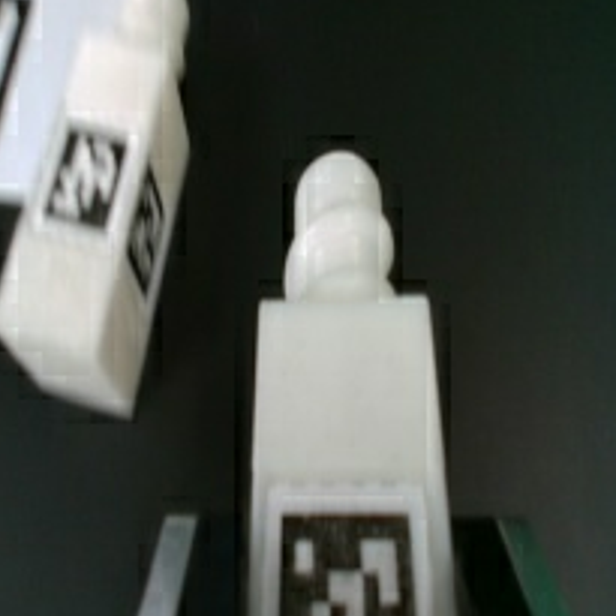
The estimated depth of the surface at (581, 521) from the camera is 14.4 cm.
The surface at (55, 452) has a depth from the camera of 14.8 cm.
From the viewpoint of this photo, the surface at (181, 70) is 17.4 cm away.
